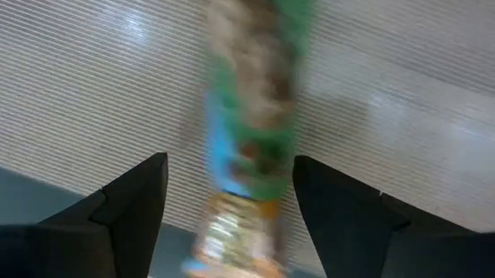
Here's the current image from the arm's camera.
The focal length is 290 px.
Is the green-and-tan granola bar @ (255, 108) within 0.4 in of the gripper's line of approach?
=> no
